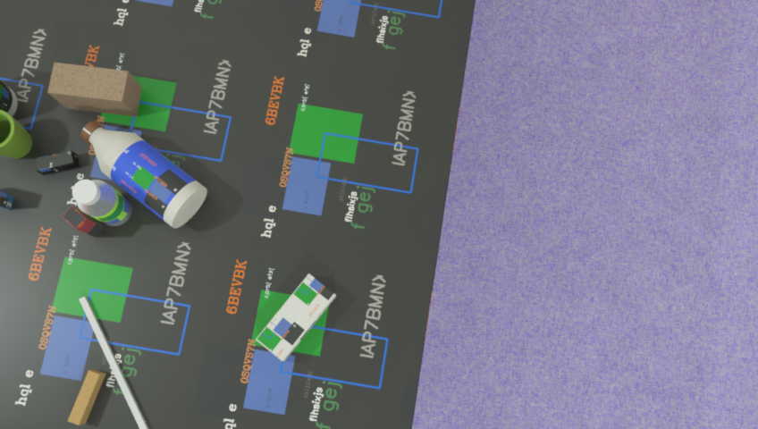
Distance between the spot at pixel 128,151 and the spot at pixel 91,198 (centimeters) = 9 centimetres
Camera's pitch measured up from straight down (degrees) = 11°
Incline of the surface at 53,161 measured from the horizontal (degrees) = 1°
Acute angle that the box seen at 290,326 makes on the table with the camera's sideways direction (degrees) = 52°
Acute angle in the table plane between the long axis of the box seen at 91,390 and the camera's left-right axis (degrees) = 71°
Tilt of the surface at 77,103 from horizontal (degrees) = 90°
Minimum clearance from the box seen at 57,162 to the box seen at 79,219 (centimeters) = 7 centimetres
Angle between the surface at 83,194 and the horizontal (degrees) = 0°
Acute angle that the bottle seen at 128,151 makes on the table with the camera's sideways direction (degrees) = 37°
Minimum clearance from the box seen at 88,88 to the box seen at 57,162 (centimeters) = 7 centimetres
